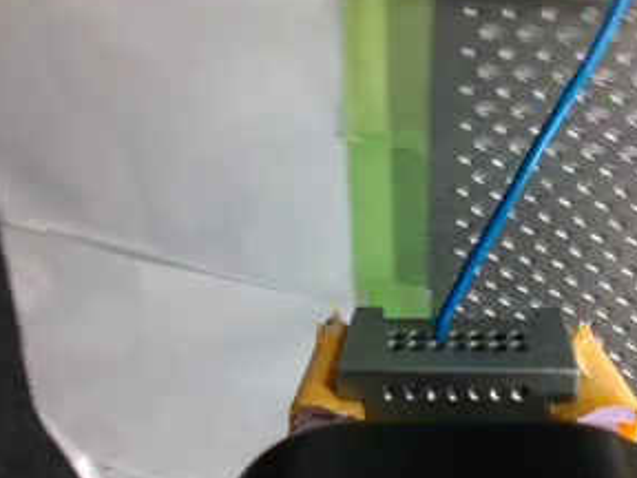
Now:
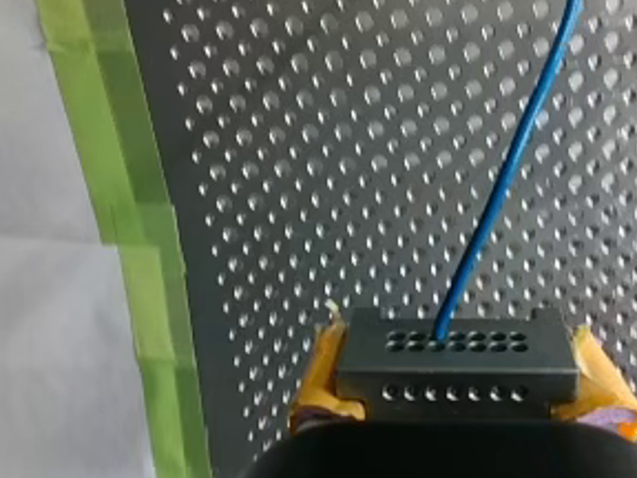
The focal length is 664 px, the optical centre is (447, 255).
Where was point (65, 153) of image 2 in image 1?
[341, 230]
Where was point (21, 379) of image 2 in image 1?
[259, 403]
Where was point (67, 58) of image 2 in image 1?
[361, 148]
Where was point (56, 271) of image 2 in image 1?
[311, 325]
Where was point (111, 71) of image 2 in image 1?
[400, 167]
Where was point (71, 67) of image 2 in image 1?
[363, 157]
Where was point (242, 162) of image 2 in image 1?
[507, 267]
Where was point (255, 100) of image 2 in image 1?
[535, 214]
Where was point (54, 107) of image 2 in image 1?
[339, 188]
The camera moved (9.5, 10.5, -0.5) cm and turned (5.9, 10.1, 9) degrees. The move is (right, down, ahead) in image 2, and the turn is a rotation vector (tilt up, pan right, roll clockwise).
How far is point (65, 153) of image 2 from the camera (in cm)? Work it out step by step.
Match in image 1: (341, 230)
Lens distortion: small
Without the rotation = (341, 230) rotated by (-5.9, -10.1, -9) degrees = (219, 326)
Disparity in y = 326 - 153 = 173 px
Pixels from centre = 326 - 255 = 71 px
Depth = (focal length * move down - pixels from centre * move ahead) / disparity = (664 * 10.5 - 71 * (-0.5)) / 173 = (6972 - (-35.5)) / 173 = 7007.5 / 173 = 40.5 cm
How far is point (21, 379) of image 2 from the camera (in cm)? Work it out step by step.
Match in image 1: (259, 403)
Lens distortion: small
Without the rotation = (259, 403) rotated by (-5.9, -10.1, -9) degrees = (151, 530)
Disparity in y = 530 - 379 = 151 px
Pixels from centre = 530 - 255 = 275 px
Depth = (focal length * move down - pixels from centre * move ahead) / disparity = (664 * 10.5 - 275 * (-0.5)) / 151 = (6972 - (-137.5)) / 151 = 7109.5 / 151 = 47.1 cm
